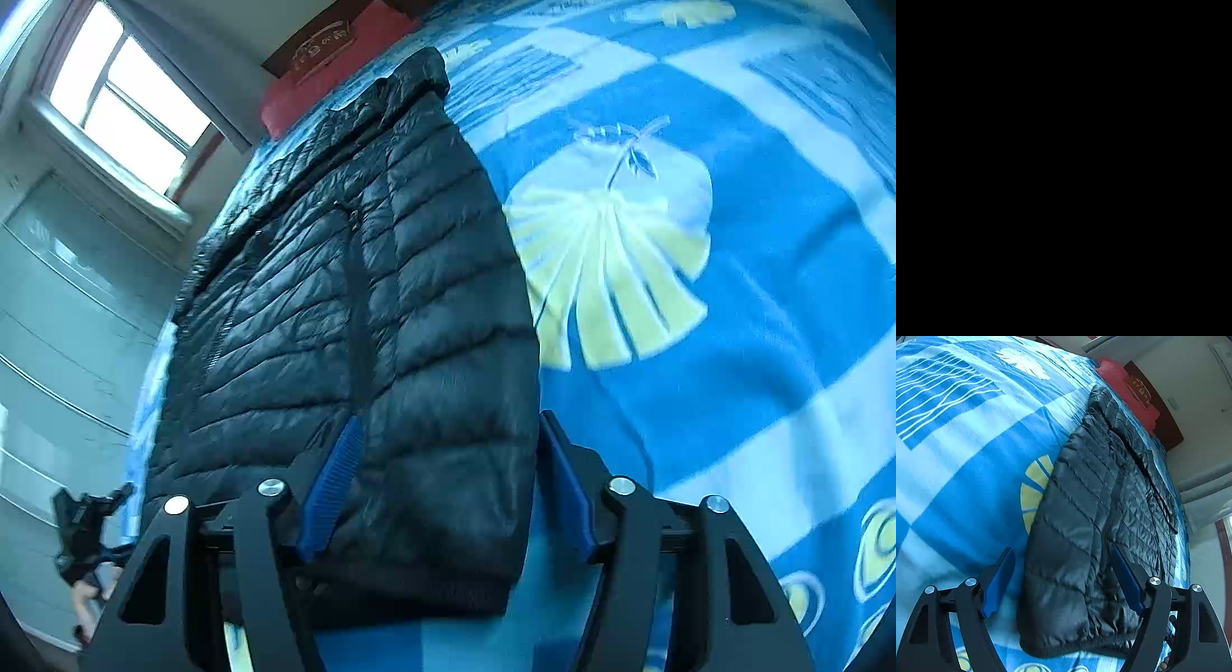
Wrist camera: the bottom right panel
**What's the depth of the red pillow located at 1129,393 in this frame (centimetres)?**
106.9

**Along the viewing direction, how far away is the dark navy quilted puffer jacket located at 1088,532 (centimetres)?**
15.5

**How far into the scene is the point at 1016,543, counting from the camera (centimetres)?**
11.9

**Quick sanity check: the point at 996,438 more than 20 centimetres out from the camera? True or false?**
false

